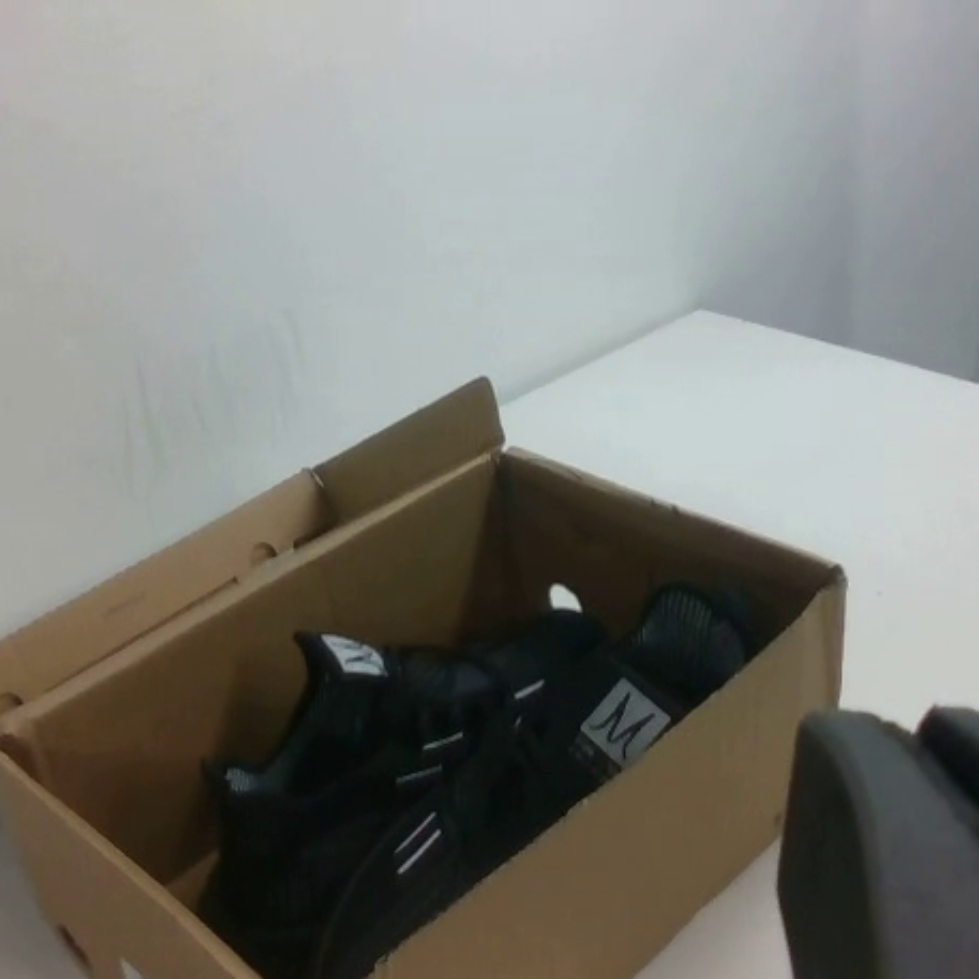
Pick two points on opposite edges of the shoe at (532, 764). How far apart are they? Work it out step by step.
Real size ~ 23.2 cm
Edge pixels: (324, 931), (736, 602)
Size in the image = sqrt((736 - 324)**2 + (931 - 602)**2) = 527 px
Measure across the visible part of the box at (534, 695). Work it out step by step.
Real size ~ 36.5 cm
Edge pixels: (72, 952), (795, 551)
Size in the image = sqrt((795 - 72)**2 + (952 - 551)**2) = 827 px
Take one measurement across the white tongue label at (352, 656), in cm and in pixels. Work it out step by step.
Real size ~ 2.6 cm
Edge pixels: (331, 650), (384, 667)
Size in the image = sqrt((384 - 331)**2 + (667 - 650)**2) = 56 px
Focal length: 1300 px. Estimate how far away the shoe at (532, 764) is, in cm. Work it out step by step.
Distance from the camera = focal length * real size / size in the image = 1300 * 23.2 / 527 = 57.2 cm
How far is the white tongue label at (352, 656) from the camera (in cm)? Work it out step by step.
Distance from the camera = focal length * real size / size in the image = 1300 * 2.6 / 56 = 60.4 cm
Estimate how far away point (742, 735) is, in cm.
54.5
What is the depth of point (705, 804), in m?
0.54
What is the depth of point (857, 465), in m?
0.90
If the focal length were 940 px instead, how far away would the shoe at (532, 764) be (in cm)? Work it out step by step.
Distance from the camera = focal length * real size / size in the image = 940 * 23.2 / 527 = 41.4 cm
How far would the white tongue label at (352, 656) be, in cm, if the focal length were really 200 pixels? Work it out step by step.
Distance from the camera = focal length * real size / size in the image = 200 * 2.6 / 56 = 9.3 cm
